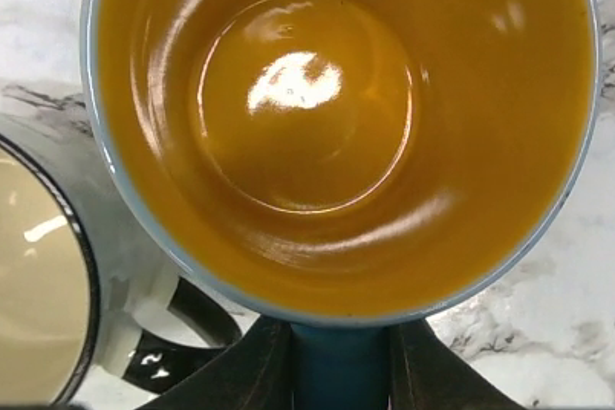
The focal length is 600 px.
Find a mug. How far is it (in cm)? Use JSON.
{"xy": [341, 51], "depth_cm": 13.1}
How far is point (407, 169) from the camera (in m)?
0.133
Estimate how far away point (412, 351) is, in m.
0.102
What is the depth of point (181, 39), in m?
0.116
